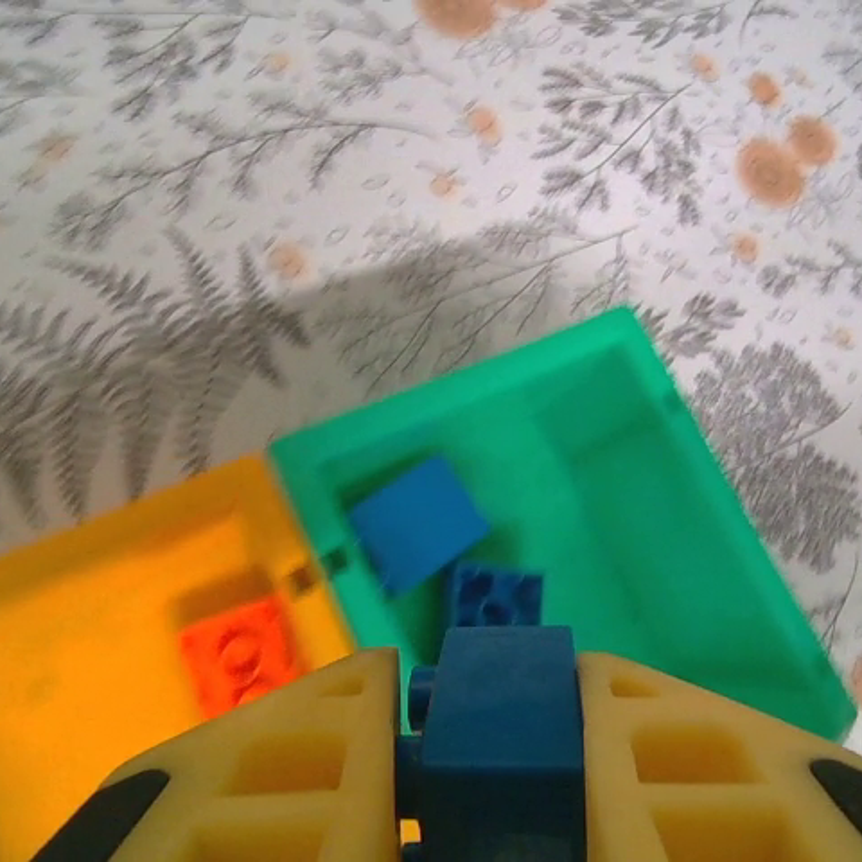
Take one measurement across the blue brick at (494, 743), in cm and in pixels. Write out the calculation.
Physical span: about 1.7 cm
Opposite edges: (419, 743), (582, 743)
Apparent span = 582 - 419 = 163 px
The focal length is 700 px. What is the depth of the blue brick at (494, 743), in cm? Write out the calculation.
Distance = focal length * physical span / apparent span = 700 * 1.7 / 163 = 7.3 cm
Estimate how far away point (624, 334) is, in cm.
21.7
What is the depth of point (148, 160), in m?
0.274
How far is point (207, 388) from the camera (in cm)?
25.6
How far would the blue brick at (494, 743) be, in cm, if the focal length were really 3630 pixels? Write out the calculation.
Distance = focal length * physical span / apparent span = 3630 * 1.7 / 163 = 37.9 cm
